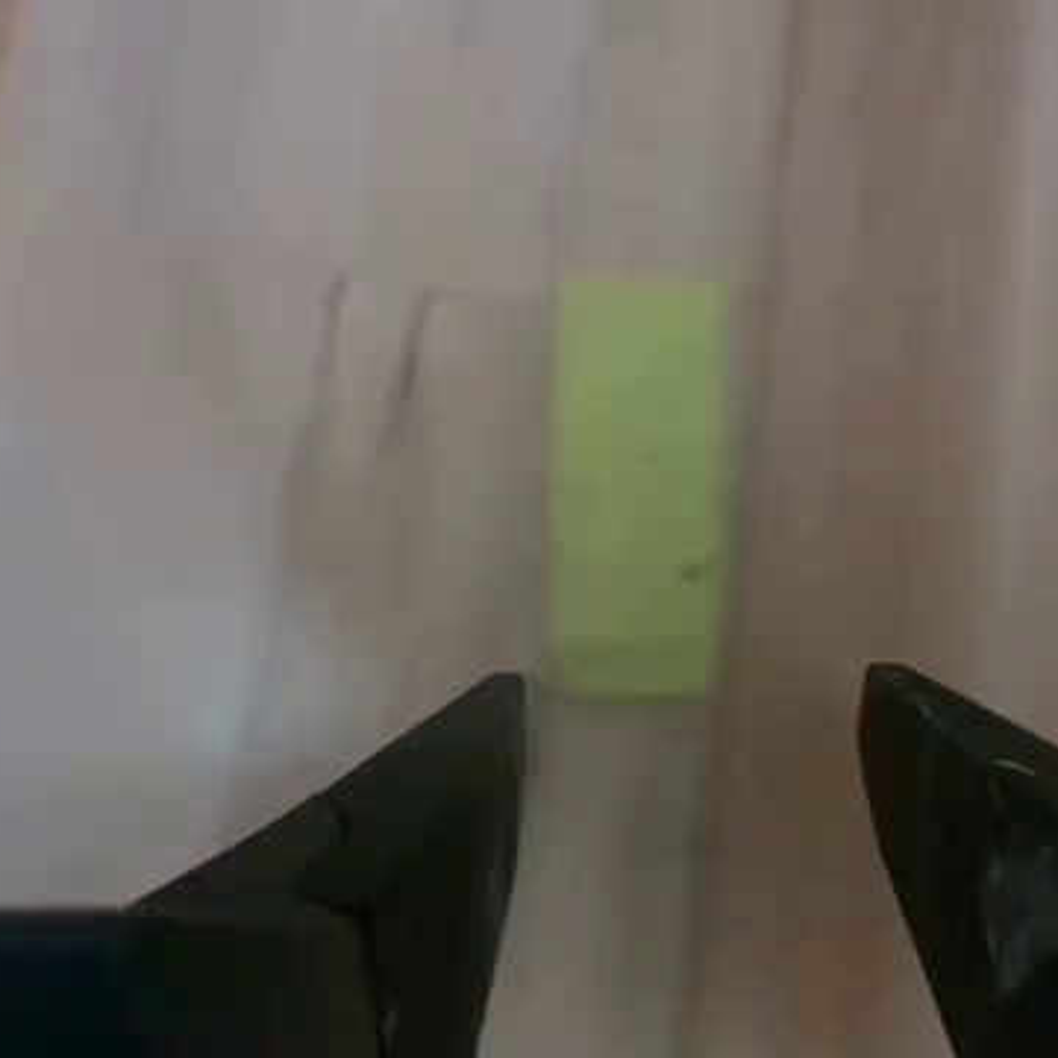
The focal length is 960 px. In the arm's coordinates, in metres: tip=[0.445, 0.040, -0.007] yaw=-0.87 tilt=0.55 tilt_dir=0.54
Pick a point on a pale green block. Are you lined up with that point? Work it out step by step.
Pale green block: pixel (636, 483)
Where the gripper would land: (695, 705)
Offset right in the picture ≈ -0.007 m
Offset up in the picture ≈ 0.027 m
Picture right, in the arm's axes = (cos(yaw), sin(yaw)) = (cos(-0.87), sin(-0.87)) = (0.645, -0.764)
Picture up, in the arm's axes = (-sin(yaw), cos(yaw)) = (0.764, 0.645)
Move = offset right × picture right + offset up × picture up = -0.007 × (0.645, -0.764) + 0.027 × (0.764, 0.645) = (0.016, 0.023) m
Target = tip + move = (0.445, 0.040) + (0.016, 0.023) = (0.461, 0.063) m
Length of the move = √(0.016² + 0.023²) = 0.028 m
Lined up (within 0.02 m)? 0.028 ≥ 0.02, so no
